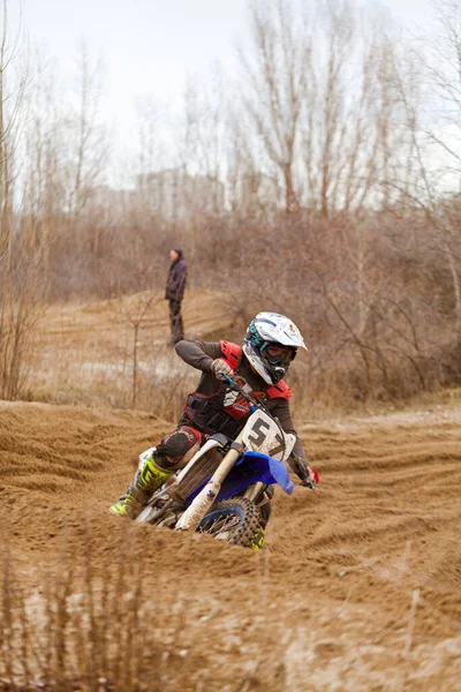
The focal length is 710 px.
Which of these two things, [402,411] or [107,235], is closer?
[402,411]

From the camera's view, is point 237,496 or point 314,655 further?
point 237,496

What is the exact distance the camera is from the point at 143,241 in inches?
1238

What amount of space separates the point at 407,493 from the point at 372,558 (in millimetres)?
2058

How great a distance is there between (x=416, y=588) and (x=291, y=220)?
21.2 meters

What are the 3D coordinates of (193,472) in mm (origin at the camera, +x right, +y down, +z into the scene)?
(-249, 839, 4730)

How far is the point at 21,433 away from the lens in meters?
7.52

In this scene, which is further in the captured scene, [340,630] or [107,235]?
[107,235]

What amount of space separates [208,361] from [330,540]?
6.94 feet

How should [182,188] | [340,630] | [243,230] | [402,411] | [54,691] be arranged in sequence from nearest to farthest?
[54,691], [340,630], [402,411], [243,230], [182,188]

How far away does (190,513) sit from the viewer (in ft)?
14.3

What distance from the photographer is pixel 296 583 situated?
3.32m

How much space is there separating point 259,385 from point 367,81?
20.2 m

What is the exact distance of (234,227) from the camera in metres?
28.1

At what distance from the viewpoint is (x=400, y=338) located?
14.5m

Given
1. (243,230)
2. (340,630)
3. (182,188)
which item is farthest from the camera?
(182,188)

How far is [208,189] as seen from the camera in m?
32.4

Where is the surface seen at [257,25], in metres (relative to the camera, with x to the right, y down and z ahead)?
(1.02, -12.09, 26.91)

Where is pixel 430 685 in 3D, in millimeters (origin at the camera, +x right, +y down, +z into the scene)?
(641, 1088, 2281)

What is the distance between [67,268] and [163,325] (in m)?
10.8

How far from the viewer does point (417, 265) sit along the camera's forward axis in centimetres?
1612

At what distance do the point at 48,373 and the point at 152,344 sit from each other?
7.37ft

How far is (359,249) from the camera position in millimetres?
16688
